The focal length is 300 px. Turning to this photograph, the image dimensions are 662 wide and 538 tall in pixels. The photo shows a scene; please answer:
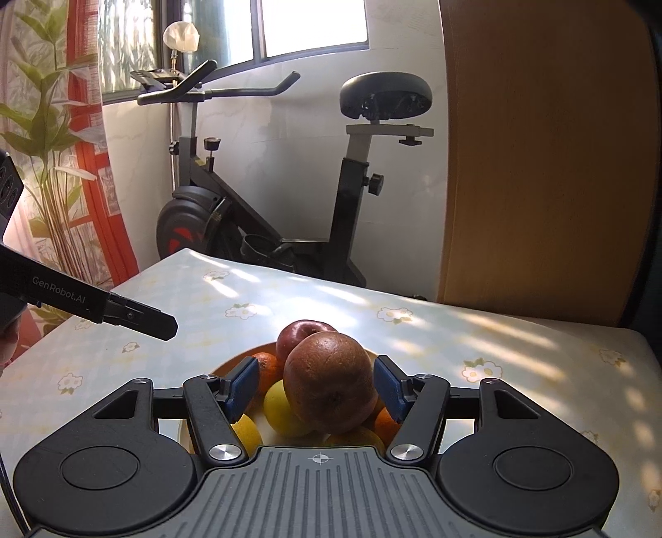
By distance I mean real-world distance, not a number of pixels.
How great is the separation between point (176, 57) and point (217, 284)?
1.377 m

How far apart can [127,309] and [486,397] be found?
0.191 m

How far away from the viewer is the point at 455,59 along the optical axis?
261mm

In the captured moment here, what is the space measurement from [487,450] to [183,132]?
3.608ft

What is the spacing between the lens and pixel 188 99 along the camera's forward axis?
0.752 metres

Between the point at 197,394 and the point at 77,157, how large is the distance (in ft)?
2.961

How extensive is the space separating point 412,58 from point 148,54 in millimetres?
1285

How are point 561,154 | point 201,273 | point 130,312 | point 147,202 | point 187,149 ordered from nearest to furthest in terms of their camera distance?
point 130,312 < point 561,154 < point 201,273 < point 187,149 < point 147,202

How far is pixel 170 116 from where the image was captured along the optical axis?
3.775ft

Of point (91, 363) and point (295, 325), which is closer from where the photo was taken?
point (295, 325)

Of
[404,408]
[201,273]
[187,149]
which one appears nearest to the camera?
[404,408]

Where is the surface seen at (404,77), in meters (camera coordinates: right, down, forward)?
(0.170, -0.414, 0.482)

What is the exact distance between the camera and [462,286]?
1.326 feet

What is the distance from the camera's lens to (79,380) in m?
0.295

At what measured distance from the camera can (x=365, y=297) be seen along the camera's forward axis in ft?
1.395

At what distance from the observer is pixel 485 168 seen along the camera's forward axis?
31.6 cm

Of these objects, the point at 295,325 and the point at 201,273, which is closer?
the point at 295,325

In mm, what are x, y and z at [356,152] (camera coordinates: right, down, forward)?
(94, -330, 689)

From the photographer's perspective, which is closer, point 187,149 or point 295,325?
point 295,325

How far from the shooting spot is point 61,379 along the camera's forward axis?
0.293 m

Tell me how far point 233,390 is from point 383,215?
1012mm

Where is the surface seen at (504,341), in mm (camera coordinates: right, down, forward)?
(219, 61, 312)

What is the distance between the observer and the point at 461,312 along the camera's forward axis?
37.6 centimetres
